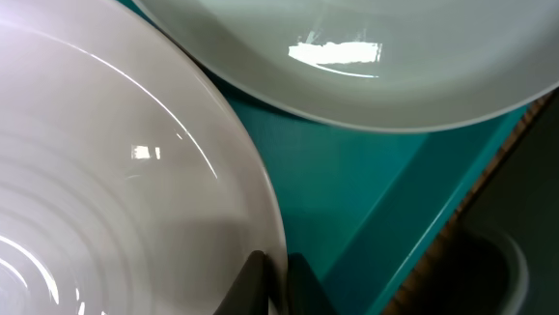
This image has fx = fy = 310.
Q: How far away from the viewer does the white plate at (85, 175) sit? (Unit: inches) Round it. Digits only.
A: 3
Q: Estimate depth: the grey-blue plate at (357, 40). (Unit: inches) Round it. Digits only.
A: 4
Q: Point (507, 29) from the white plate at (85, 175), distance? (Unit: inches) Round it. Digits only.
A: 6
